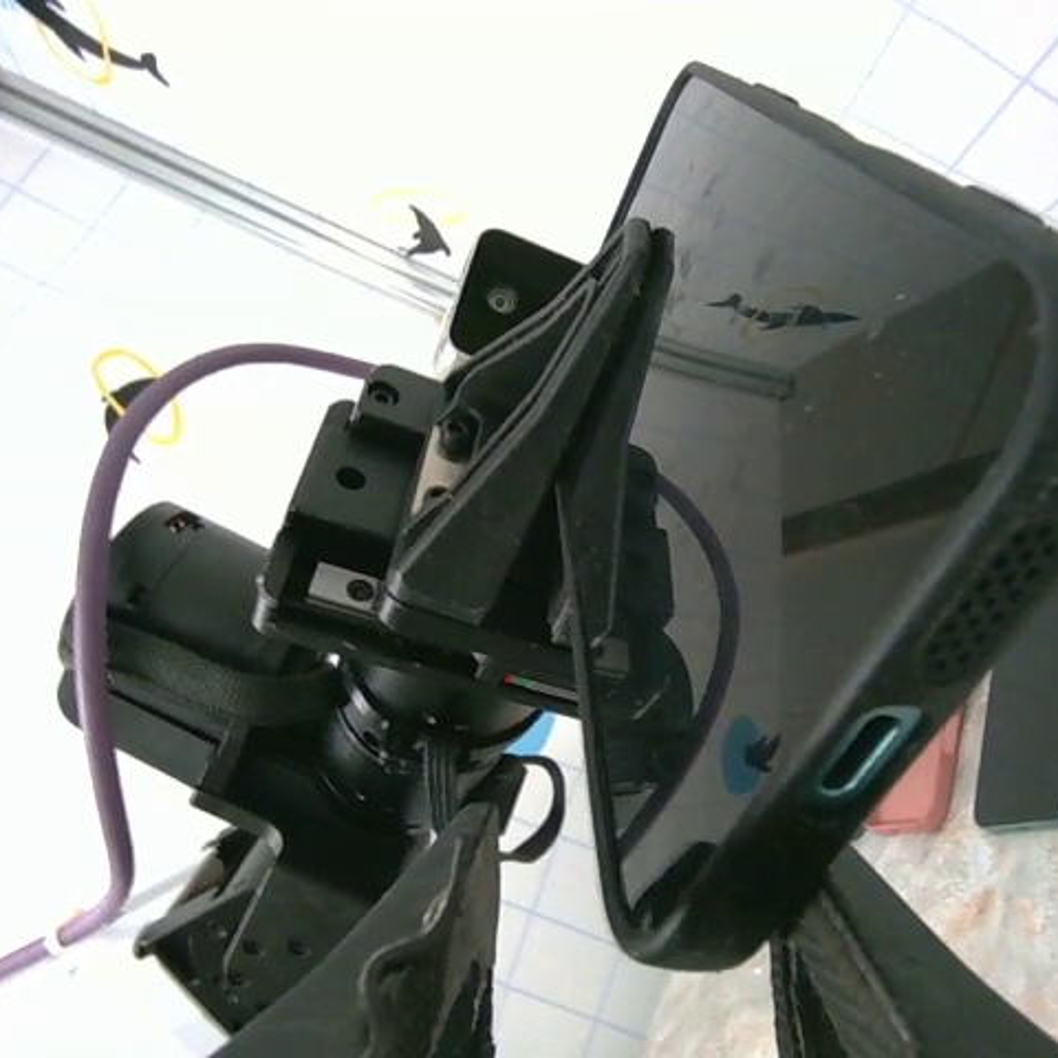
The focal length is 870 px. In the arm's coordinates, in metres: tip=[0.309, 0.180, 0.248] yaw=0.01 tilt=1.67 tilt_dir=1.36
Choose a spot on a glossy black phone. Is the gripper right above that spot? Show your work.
Glossy black phone: at (787, 419)
Where the gripper would land: (637, 845)
Error right in the picture ≈ 0.048 m
Error up in the picture ≈ 0.000 m
Picture right, in the arm's axes = (cos(yaw), sin(yaw)) = (cos(0.01), sin(0.01)) = (1.000, 0.010)
Picture up, in the arm's axes = (-sin(yaw), cos(yaw)) = (-0.010, 1.000)
Move = error right × picture right + error up × picture up = 0.048 × (1.000, 0.010) + 0.000 × (-0.010, 1.000) = (0.048, 0.000) m
New position = tip + move = (0.309, 0.180) + (0.048, 0.000) = (0.357, 0.180) m
Distance to move = √(0.048² + 0.000²) = 0.048 m
Lined up (within 0.02 m)? 0.048 ≥ 0.02, so no
